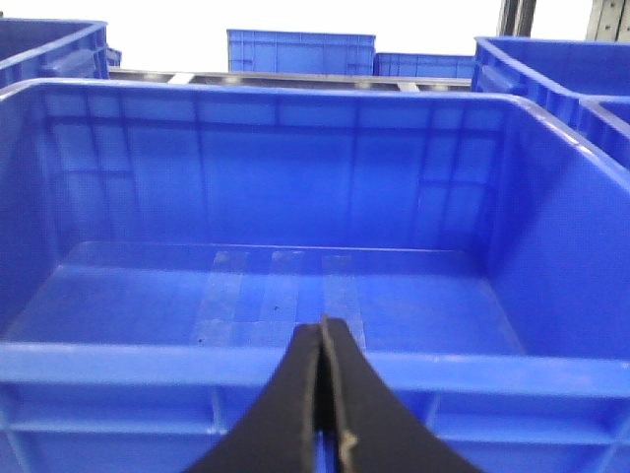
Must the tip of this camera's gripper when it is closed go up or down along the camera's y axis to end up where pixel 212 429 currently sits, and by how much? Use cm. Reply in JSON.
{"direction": "down", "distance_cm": 3.6}

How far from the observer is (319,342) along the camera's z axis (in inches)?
3.97

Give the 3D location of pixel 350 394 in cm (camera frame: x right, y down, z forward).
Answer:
(0.6, 2.8, 8.1)

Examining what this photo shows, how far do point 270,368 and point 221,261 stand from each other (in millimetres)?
323

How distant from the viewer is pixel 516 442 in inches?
6.44

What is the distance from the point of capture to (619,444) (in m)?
0.165

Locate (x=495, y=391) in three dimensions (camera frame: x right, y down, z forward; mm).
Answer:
(54, 49, 144)

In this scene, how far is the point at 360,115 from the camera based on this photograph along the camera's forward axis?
0.418 m

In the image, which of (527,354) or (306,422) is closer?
(306,422)

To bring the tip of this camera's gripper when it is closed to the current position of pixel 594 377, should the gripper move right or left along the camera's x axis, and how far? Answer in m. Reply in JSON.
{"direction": "right", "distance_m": 0.082}

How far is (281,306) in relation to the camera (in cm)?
41.3

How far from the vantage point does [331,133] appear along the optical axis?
0.426m

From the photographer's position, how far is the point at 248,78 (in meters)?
1.105

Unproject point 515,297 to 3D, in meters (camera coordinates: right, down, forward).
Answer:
(0.164, 0.058, 0.395)

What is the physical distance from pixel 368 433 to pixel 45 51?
0.586m

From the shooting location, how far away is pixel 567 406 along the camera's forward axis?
0.523 feet

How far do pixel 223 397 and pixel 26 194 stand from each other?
326 millimetres

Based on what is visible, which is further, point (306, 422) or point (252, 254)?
point (252, 254)

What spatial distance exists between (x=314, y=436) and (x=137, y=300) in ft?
1.219

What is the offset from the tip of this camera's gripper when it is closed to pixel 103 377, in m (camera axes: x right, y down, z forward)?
(-0.064, 0.013, 0.028)

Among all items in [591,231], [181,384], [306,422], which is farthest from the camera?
[591,231]

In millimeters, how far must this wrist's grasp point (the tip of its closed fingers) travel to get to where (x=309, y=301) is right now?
306

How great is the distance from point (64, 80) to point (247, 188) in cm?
17.7

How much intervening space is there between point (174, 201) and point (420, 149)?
23.3 cm

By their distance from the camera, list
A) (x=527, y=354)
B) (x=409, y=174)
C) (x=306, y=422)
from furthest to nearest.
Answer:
(x=409, y=174)
(x=527, y=354)
(x=306, y=422)

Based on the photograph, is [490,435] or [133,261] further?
[133,261]

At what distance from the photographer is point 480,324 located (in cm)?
40.1
